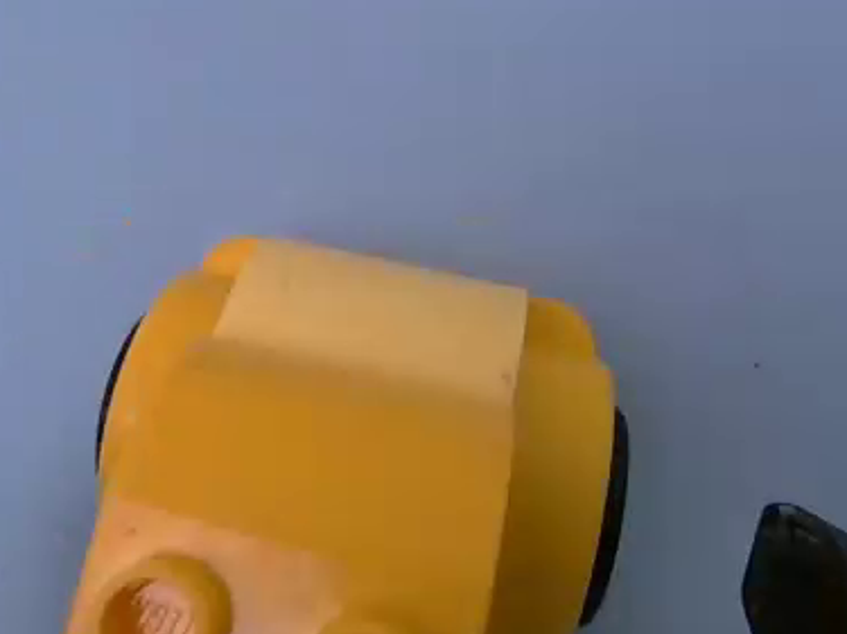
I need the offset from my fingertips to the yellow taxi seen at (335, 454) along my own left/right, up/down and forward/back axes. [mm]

right by 1 millimeter; up by 19 millimeters; back by 6 millimeters

